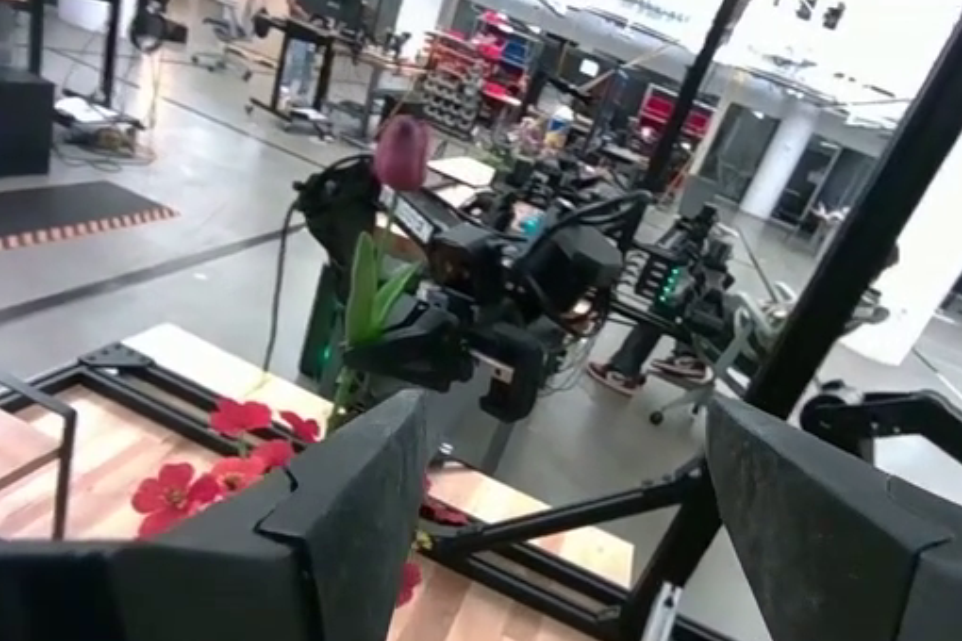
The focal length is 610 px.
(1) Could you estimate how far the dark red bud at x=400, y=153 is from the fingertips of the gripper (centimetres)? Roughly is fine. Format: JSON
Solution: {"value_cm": 31}
